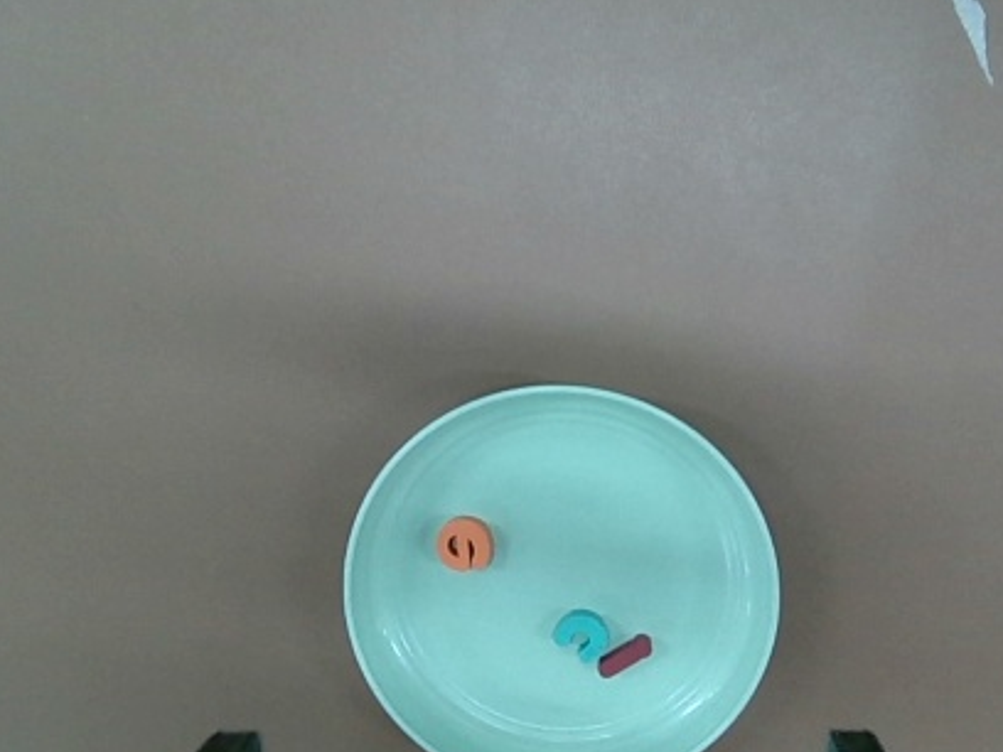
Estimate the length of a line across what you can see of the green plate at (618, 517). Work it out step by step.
Actual span ~ 19.6 cm
Opposite edges: (345, 591), (778, 591)
Span in pixels = 778 - 345 = 433 px
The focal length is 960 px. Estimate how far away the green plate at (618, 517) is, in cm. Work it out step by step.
Distance from the camera = focal length * actual span / span in pixels = 960 * 19.6 / 433 = 43.5 cm
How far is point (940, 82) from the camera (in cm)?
41.5
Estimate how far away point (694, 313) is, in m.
0.434
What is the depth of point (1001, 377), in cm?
43.7
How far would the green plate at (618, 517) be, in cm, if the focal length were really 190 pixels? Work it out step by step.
Distance from the camera = focal length * actual span / span in pixels = 190 * 19.6 / 433 = 8.6 cm
